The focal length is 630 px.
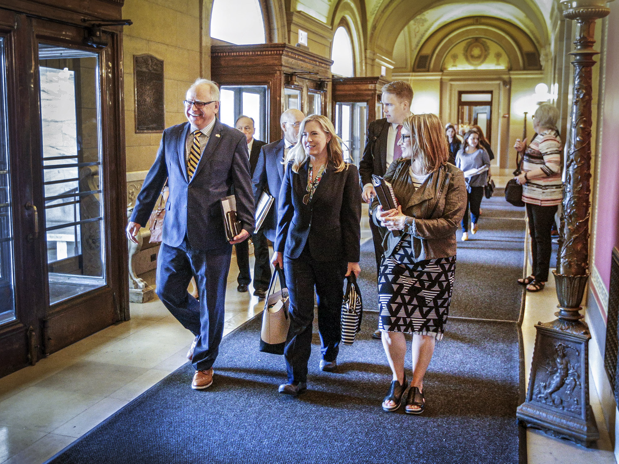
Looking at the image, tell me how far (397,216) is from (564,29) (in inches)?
398

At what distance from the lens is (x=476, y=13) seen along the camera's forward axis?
2465 centimetres

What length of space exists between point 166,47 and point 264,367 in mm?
4319

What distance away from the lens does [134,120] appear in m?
6.70

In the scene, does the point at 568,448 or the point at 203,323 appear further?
the point at 203,323

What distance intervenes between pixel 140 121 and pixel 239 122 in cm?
138

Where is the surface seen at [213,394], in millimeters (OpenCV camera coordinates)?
(-574, 973, 3788)

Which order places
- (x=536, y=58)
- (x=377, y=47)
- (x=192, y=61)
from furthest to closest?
(x=536, y=58), (x=377, y=47), (x=192, y=61)

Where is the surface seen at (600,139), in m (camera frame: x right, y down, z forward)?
(2.28, -0.73, 5.00)

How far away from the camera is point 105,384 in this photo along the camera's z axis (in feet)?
12.9

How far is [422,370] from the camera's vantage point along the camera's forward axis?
11.7 ft

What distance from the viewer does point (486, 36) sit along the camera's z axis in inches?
1028

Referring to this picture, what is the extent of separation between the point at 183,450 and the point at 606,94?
12.2ft

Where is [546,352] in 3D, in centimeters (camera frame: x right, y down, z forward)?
(128, 65, 345)

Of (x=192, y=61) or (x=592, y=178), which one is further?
(x=192, y=61)

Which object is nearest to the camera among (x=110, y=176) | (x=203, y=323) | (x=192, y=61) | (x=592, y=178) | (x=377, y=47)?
(x=203, y=323)

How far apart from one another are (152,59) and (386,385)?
4.62 m

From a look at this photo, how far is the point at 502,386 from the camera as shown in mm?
3980

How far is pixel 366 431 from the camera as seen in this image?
333 centimetres

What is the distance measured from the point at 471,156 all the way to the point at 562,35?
15.7 ft

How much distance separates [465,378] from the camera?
410 centimetres

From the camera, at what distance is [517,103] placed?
25456 millimetres

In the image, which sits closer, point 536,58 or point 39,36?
point 39,36
